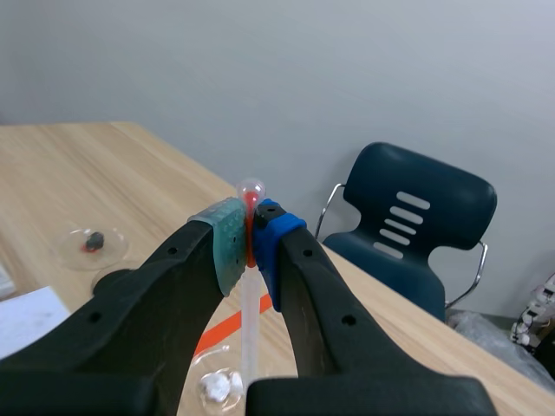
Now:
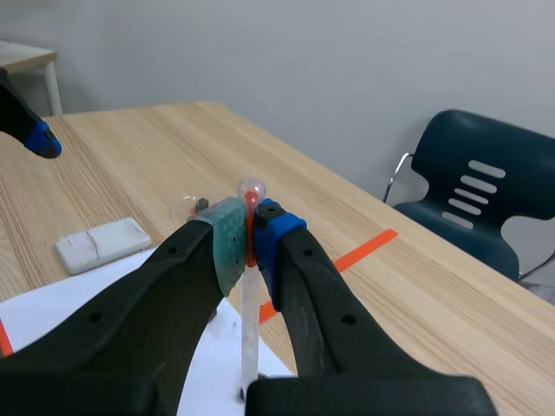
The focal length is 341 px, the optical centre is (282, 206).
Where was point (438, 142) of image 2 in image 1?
[367, 173]
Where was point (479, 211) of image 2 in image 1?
[408, 242]
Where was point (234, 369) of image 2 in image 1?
out of view
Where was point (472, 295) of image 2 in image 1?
[396, 337]
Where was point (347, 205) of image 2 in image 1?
hidden
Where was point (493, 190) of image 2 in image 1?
[420, 221]
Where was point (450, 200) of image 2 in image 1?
[381, 231]
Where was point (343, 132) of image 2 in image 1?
[276, 160]
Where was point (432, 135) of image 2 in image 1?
[362, 166]
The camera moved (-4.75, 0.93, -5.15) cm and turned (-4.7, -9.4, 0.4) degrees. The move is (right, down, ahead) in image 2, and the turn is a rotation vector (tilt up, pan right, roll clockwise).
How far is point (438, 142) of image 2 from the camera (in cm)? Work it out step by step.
In image 1: (367, 173)
Lens distortion: small
Corrected for the turn = (367, 173) rotated by (4.7, 9.4, -0.4) degrees = (431, 141)
Shift in x = 431 - 438 = -7 px, too small to triangulate
Depth ≈ 106.0 cm
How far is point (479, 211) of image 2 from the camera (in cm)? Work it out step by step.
In image 1: (408, 242)
Lens distortion: small
Corrected for the turn = (408, 242) rotated by (4.7, 9.4, -0.4) degrees = (476, 214)
Shift in x = 476 - 479 = -3 px, too small to triangulate
Depth ≈ 111.8 cm
